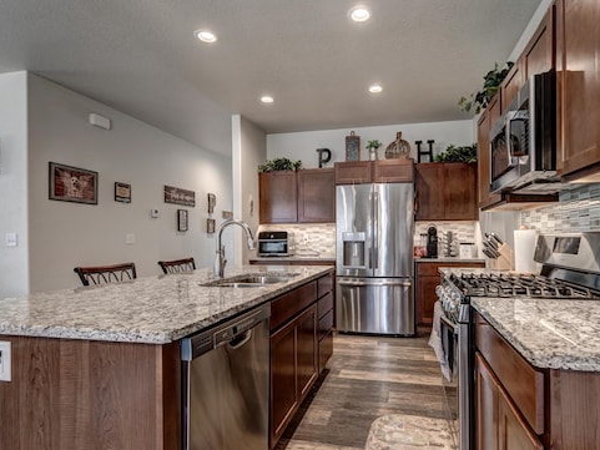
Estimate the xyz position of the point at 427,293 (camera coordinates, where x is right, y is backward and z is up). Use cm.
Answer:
(152, -419, -82)

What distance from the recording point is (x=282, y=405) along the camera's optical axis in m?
1.98

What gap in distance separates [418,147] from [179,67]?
3044mm

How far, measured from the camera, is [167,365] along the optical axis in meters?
1.12

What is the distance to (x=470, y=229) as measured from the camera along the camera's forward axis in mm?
4625

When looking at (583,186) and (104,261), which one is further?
(104,261)

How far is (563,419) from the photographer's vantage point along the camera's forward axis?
30.1 inches

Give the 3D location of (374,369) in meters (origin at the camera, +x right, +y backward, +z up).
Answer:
(0.68, -3.19, -1.30)

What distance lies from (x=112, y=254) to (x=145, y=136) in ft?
5.63

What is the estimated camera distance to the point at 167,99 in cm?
433

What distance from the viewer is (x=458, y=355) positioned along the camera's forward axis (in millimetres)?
1607

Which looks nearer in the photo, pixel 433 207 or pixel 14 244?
pixel 14 244

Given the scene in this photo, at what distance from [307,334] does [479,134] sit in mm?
2063

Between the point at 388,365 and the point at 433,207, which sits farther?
the point at 433,207

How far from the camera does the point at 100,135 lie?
14.8ft

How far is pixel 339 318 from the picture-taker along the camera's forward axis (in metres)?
4.42

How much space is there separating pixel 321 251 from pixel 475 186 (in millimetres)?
2225

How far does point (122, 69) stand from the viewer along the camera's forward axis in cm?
356

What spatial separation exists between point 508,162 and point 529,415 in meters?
1.30

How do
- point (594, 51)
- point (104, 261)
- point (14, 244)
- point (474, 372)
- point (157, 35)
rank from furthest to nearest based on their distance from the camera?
1. point (104, 261)
2. point (14, 244)
3. point (157, 35)
4. point (474, 372)
5. point (594, 51)

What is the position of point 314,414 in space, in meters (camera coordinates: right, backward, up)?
(0.11, -2.42, -1.28)

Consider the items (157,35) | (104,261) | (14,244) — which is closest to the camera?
(157,35)

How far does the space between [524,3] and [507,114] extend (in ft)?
4.19
